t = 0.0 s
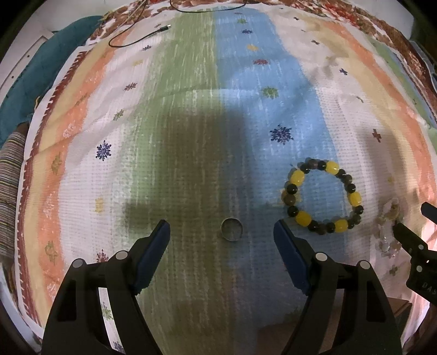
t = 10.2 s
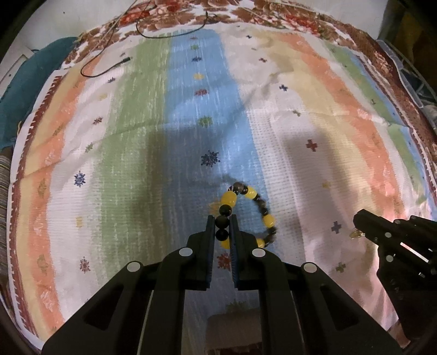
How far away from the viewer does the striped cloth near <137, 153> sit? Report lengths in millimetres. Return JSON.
{"answer_mm": 196}
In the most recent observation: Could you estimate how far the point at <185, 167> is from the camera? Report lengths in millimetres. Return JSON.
{"answer_mm": 195}
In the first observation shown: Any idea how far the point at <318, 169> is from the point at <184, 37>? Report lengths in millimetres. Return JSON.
{"answer_mm": 307}
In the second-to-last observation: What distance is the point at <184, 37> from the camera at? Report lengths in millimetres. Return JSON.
{"answer_mm": 218}
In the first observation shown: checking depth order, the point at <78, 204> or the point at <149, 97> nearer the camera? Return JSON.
{"answer": "point at <78, 204>"}
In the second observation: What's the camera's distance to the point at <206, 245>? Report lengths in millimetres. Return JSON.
{"answer_mm": 88}
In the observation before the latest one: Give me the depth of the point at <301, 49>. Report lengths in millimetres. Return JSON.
{"answer_mm": 195}
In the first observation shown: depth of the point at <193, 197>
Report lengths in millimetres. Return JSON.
{"answer_mm": 139}
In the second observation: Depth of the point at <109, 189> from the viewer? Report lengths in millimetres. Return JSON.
{"answer_mm": 177}
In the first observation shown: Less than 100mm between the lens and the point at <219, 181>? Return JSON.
{"answer": false}
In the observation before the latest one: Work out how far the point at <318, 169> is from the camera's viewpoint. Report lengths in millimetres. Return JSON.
{"answer_mm": 138}
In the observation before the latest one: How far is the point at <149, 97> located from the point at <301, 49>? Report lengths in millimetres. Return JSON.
{"answer_mm": 256}
